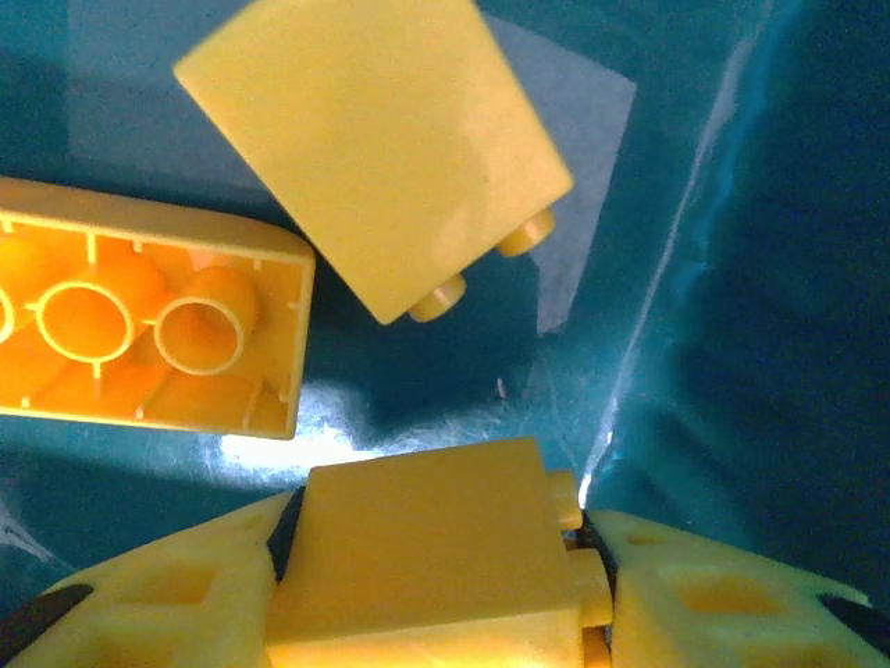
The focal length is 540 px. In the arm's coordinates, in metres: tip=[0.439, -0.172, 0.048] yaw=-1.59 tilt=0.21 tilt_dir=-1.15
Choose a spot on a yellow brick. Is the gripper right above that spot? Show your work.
Yellow brick: pixel (417, 522)
Going straight down, the gripper lands at: (429, 441)
Offset right in the picture ≈ -0.006 m
Offset up in the picture ≈ 0.013 m (measured in the arm's xy plane; from this camera angle, the point appears below the landing spot)
Picture right, in the arm's axes = (cos(yaw), sin(yaw)) = (cos(-1.59), sin(-1.59)) = (-0.019, -1.000)
Picture up, in the arm's axes = (-sin(yaw), cos(yaw)) = (1.000, -0.019)
Move = offset right × picture right + offset up × picture up = -0.006 × (-0.019, -1.000) + 0.013 × (1.000, -0.019) = (0.013, 0.006) m
Goal = tip + move = (0.439, -0.172) + (0.013, 0.006) = (0.452, -0.166) m
Distance to move = √(0.013² + 0.006²) = 0.014 m
Lined up (within 0.02 m)? 0.014 < 0.02, so yes
